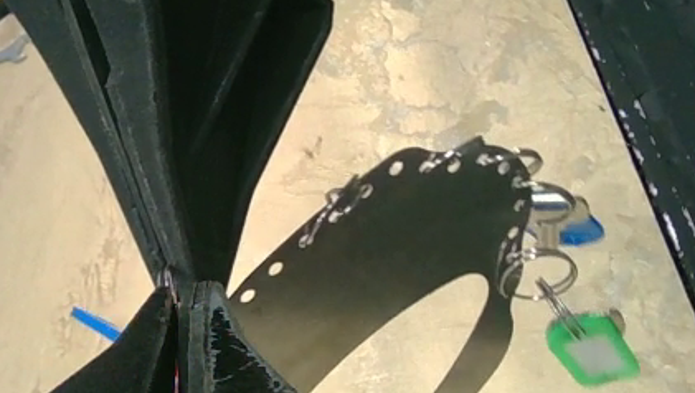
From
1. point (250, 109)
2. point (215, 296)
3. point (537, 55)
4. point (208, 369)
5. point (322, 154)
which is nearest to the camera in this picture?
point (208, 369)

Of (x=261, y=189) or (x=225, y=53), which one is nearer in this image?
(x=225, y=53)

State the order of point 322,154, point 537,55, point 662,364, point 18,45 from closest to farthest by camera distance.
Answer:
1. point 662,364
2. point 537,55
3. point 322,154
4. point 18,45

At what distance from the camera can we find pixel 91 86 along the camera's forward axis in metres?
0.142

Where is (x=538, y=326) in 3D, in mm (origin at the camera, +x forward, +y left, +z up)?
(374, -93, -64)

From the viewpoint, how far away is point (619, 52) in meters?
0.415

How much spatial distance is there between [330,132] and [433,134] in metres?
0.075

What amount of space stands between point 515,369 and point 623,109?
5.83 inches

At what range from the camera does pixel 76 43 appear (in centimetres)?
13.7

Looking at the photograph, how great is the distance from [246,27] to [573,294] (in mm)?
268

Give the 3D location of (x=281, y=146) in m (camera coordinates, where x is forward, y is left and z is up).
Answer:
(0.504, 0.048, 0.036)

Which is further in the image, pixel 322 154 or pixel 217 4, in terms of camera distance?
pixel 322 154

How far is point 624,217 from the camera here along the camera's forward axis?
1.242ft

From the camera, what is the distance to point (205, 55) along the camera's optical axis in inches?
6.07

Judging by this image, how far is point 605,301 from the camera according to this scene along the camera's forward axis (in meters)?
0.366

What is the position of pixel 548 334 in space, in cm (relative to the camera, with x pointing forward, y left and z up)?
(37.0, -9.6, -6.7)

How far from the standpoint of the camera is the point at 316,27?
174mm

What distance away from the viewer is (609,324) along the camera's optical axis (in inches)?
14.17

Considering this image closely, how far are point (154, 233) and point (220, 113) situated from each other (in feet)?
0.104

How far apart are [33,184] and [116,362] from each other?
591 millimetres

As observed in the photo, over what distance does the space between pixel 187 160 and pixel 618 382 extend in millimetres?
266

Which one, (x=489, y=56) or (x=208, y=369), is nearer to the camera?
(x=208, y=369)

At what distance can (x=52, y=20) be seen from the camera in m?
0.136
